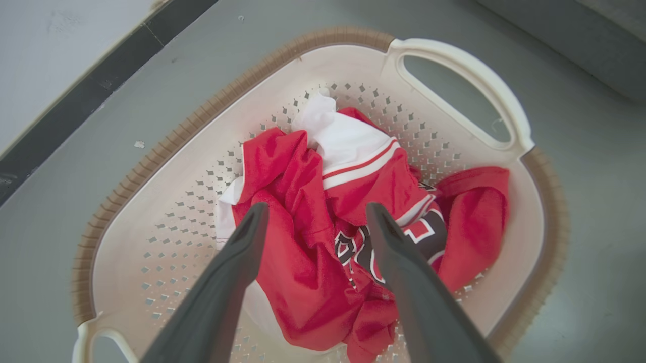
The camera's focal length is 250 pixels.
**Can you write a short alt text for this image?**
A gripper reaches over a pale plastic basket with red and white clothing in it.

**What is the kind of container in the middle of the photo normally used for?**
It is normally used for holding and carrying laundry.

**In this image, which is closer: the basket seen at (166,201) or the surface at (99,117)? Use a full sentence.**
Measured from the camera, the closer of the basket seen at (166,201) and the surface at (99,117) is the basket seen at (166,201).

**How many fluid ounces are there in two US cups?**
16 fluid ounces

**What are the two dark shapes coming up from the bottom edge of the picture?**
They are the fingers of the gripper the camera is attached to.

